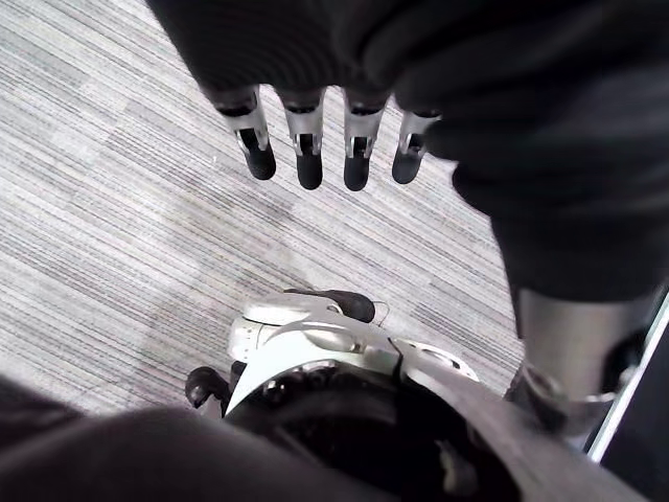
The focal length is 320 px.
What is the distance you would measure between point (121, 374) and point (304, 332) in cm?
53.6

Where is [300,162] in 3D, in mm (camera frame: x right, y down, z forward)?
(-24, -55, 179)

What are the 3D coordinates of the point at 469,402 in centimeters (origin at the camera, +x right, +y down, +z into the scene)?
(3.5, 4.0, 8.9)

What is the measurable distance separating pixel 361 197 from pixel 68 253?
0.503 metres

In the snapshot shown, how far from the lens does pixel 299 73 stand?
8.3 cm

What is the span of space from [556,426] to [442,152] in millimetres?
75

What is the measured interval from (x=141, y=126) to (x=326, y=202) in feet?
1.105

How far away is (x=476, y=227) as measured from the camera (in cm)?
62.7

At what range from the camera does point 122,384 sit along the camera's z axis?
531mm

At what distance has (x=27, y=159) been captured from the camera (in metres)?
0.511

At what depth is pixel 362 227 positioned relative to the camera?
593 mm

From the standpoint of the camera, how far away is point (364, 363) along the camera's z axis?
13.3 cm

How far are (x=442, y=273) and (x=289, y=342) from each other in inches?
20.05

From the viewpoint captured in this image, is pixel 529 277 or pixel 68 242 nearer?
pixel 529 277

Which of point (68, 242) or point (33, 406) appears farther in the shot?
point (68, 242)

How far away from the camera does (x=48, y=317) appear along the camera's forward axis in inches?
20.27

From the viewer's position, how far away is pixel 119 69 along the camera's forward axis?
0.532 metres

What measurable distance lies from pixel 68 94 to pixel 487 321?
0.845 m

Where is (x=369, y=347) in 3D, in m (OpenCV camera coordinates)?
(0.011, 0.038, 0.136)

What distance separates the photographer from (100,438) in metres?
0.063

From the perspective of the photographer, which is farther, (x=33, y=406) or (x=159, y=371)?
(x=159, y=371)
